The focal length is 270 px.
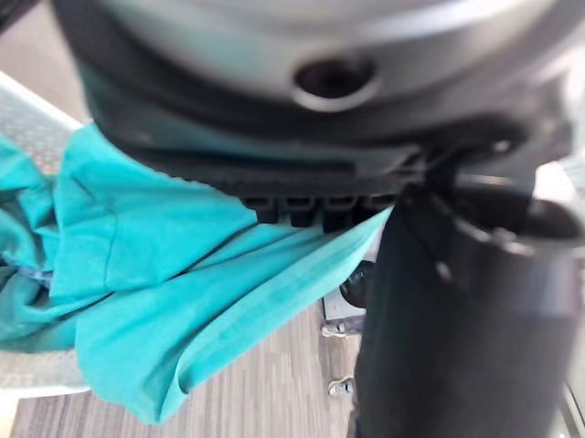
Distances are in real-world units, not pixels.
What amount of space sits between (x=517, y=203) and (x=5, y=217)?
1.018 feet

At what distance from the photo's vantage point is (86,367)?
15.6 cm

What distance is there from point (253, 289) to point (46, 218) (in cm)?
19.9

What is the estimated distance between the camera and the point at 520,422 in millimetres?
44

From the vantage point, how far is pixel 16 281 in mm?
213

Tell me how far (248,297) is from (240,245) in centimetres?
2.3

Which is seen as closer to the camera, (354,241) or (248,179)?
(248,179)

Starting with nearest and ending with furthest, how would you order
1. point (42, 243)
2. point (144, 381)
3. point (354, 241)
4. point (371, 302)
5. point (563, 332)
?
point (563, 332) < point (371, 302) < point (354, 241) < point (144, 381) < point (42, 243)

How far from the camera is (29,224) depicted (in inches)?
8.16

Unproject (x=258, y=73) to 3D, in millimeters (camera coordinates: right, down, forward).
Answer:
(-8, -27, 46)

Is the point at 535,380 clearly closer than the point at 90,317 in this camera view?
Yes

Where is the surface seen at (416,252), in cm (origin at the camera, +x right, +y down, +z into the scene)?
(2.1, 0.4, 5.1)

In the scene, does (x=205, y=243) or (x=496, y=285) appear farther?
(x=205, y=243)

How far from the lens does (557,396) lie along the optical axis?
4.4 centimetres

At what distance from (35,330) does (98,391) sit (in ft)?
0.33

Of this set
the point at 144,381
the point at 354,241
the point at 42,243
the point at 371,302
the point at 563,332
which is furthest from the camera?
the point at 42,243

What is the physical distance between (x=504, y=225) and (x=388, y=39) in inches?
1.39

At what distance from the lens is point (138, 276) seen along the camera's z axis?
14.0cm

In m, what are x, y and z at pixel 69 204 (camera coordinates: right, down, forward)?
(-0.124, -0.015, 0.143)

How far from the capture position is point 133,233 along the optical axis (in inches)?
5.48

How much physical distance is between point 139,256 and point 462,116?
5.85 inches

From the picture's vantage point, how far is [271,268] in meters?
0.12

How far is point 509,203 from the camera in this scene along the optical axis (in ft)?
0.16
